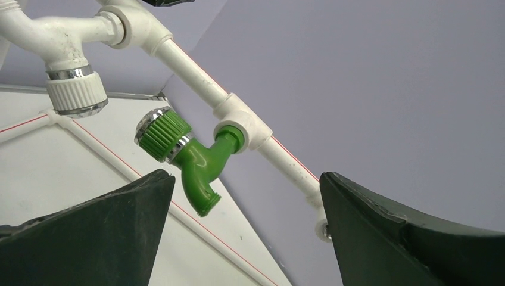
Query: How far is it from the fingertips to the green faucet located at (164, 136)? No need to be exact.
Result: 8 centimeters
